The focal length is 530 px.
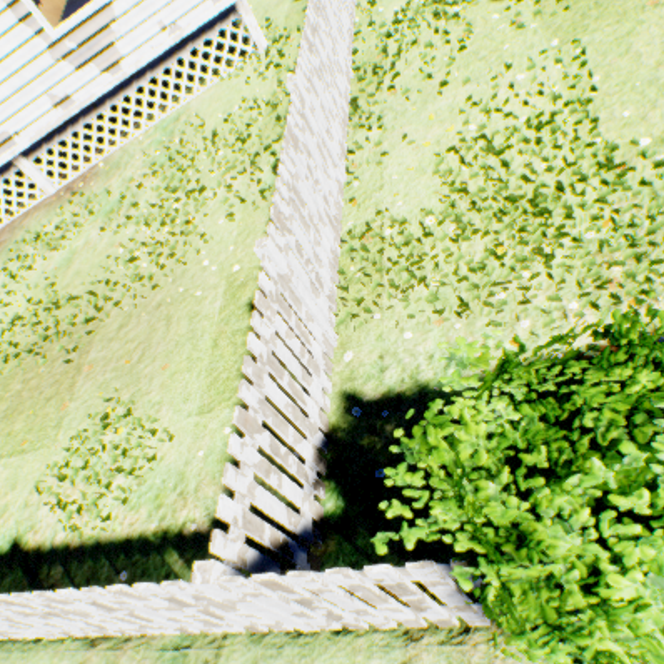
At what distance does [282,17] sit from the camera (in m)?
11.2

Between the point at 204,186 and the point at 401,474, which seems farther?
the point at 204,186

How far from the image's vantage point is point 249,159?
8.12 metres

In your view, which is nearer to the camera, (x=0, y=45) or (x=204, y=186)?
(x=204, y=186)

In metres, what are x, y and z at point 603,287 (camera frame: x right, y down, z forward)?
(2.07, -0.32, 4.16)

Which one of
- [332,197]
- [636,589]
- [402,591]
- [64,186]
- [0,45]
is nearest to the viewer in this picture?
[636,589]

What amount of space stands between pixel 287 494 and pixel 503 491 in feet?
6.37

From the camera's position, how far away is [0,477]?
19.9 feet

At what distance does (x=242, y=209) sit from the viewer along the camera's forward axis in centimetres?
738

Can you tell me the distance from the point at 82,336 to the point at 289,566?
4.80 meters

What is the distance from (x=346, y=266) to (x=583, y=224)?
2250 mm

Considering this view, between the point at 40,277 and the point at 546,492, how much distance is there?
9.21 metres

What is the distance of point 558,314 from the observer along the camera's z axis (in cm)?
423

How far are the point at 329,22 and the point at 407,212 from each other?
11.6 feet

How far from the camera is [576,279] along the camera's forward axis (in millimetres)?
4288

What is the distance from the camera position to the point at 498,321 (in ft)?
14.6

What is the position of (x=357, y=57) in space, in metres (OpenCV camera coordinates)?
(0.39, -4.09, 8.61)

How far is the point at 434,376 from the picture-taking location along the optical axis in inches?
172

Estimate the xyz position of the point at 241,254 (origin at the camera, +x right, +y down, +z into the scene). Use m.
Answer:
(-1.12, -0.92, 6.73)

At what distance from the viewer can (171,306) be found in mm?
6710

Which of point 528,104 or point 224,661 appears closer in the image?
point 224,661

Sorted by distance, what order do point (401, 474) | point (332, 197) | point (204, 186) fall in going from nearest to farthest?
point (401, 474)
point (332, 197)
point (204, 186)

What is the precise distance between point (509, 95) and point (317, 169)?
2.39 meters
